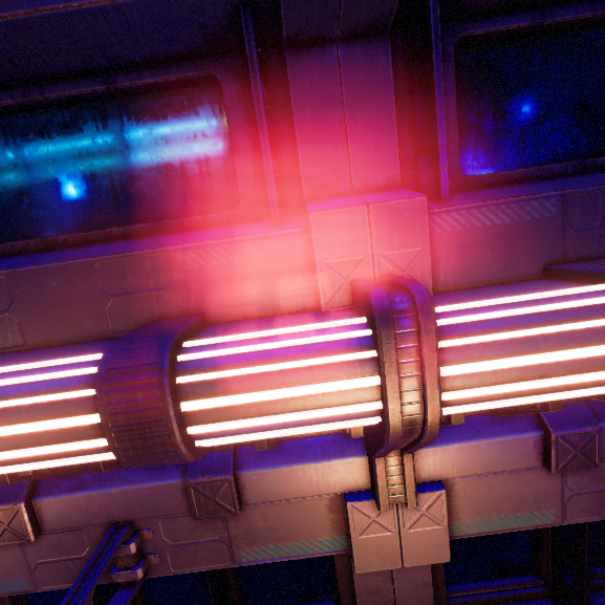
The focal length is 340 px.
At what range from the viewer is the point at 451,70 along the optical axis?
2971 mm

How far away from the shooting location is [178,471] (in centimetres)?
298

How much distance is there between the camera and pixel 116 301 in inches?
106

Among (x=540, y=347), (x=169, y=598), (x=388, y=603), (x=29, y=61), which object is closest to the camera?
(x=540, y=347)

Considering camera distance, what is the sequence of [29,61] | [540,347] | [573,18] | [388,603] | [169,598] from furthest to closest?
[169,598] → [388,603] → [573,18] → [29,61] → [540,347]

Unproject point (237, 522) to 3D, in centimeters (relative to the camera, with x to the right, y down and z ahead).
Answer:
(-60, 203, 303)

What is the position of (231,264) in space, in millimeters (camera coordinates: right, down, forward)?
(-566, -295, 2657)

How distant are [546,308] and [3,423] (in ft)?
10.7

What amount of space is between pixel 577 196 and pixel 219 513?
154 inches

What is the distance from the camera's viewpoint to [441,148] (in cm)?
269

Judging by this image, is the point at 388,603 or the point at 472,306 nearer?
the point at 472,306

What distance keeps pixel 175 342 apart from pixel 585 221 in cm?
318

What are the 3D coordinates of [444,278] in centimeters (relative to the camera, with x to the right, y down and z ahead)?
(113, -19, 271)

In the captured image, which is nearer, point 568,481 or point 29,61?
point 29,61

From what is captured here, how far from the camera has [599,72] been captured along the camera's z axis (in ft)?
10.4

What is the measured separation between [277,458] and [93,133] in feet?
11.3

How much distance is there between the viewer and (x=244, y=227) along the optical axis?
114 inches

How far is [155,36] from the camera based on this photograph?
2659mm

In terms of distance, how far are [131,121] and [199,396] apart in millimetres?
2716

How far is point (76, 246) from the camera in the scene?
10.1 ft

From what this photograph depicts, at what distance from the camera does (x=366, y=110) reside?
2.89 meters

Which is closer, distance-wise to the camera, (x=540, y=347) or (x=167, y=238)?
(x=540, y=347)

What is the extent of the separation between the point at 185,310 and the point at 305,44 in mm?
2379
